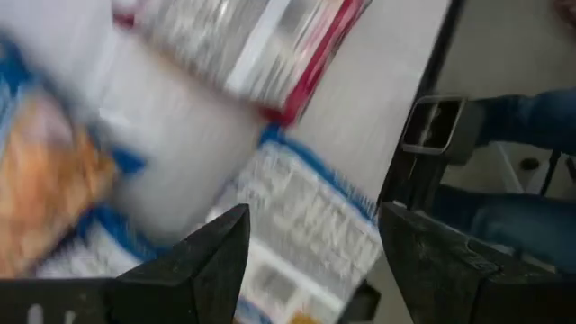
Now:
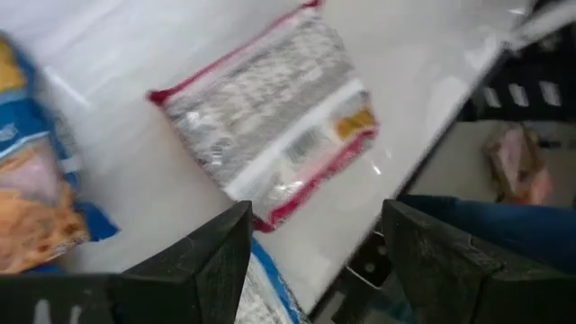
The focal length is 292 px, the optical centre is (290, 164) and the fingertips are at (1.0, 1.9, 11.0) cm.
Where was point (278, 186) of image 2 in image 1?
[283, 72]
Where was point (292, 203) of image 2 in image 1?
[306, 86]
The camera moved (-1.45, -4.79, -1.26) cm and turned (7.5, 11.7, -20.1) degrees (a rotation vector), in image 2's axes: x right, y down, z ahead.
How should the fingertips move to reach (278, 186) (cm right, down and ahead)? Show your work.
Same point in image 1: (283, 72)
Lens distortion: small
With the camera's turn undone = (283, 72) rotated by (-7.5, -11.7, 20.1) degrees = (250, 104)
Shift in y = 104 - 186 = -82 px
Pixels from centre = 104 - 164 = -60 px
Depth = (focal length · move down - pixels from centre · move ahead) / shift = (292 · (-4.79) - (-60) · (-1.26)) / (-82) = (-1398.68 - 75.6) / (-82) = -1474.28 / (-82) = 18.0 cm
Right of the camera = (x - centre x) · depth / focal length = (278 - 290) · 18.0 / 292 = -0.7 cm
Down from the camera = (y - centre y) · depth / focal length = (186 - 164) · 18.0 / 292 = 1.4 cm
Offset = (right, down, depth) - fingertips = (-0.7, 1.4, 18.0) - (1.0, 1.9, 11.0) = (-1.7, -0.5, 7.0) cm
Is that point where the fingertips would close? no
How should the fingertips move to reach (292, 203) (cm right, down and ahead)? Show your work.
Same point in image 1: (306, 86)
Lens distortion: small
With the camera's turn undone = (306, 86) rotated by (-7.5, -11.7, 20.1) degrees = (266, 125)
Shift in y = 125 - 203 = -78 px
Pixels from centre = 125 - 164 = -39 px
Depth = (focal length · move down - pixels from centre · move ahead) / shift = (292 · (-4.79) - (-39) · (-1.26)) / (-78) = (-1398.68 - 49.14) / (-78) = -1447.82 / (-78) = 18.6 cm
Right of the camera = (x - centre x) · depth / focal length = (292 - 290) · 18.6 / 292 = 0.1 cm
Down from the camera = (y - centre y) · depth / focal length = (203 - 164) · 18.6 / 292 = 2.5 cm
Offset = (right, down, depth) - fingertips = (0.1, 2.5, 18.6) - (1.0, 1.9, 11.0) = (-0.9, 0.6, 7.6) cm
Is that point where the fingertips would close? no
